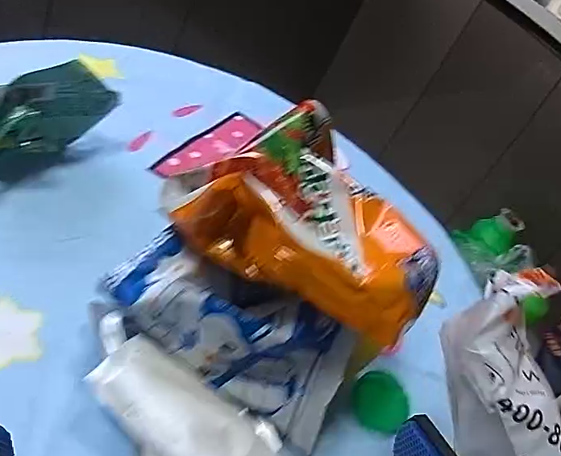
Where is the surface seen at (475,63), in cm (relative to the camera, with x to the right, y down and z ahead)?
(56.2, -47.7, 128.8)

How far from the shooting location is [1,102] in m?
0.236

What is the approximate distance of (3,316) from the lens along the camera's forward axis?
20.6cm

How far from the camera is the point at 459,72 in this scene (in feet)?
4.352

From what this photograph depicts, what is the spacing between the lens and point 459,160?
1.413 m

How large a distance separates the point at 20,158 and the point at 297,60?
1262 mm

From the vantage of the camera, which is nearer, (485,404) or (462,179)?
(485,404)

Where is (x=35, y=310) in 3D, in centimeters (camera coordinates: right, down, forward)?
(-11.8, 3.8, 21.7)

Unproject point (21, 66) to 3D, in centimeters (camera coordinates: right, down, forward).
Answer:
(-20.4, -13.9, 35.0)

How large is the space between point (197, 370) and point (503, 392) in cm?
12.3

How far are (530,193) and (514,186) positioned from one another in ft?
0.173

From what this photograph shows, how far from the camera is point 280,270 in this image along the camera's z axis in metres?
0.177

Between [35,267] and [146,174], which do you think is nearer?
[35,267]

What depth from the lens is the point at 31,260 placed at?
23.5 centimetres

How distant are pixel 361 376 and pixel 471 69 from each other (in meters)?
1.276

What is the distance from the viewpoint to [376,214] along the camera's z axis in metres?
0.219

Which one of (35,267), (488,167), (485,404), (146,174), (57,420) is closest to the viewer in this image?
(485,404)

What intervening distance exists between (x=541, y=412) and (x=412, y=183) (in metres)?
1.454

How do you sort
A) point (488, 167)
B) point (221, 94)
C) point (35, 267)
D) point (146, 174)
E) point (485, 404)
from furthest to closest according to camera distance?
point (488, 167) → point (221, 94) → point (146, 174) → point (35, 267) → point (485, 404)

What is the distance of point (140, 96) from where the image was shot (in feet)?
1.251

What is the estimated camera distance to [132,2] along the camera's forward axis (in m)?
0.864

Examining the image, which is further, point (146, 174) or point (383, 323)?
point (146, 174)

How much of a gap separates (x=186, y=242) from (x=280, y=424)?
0.309 feet
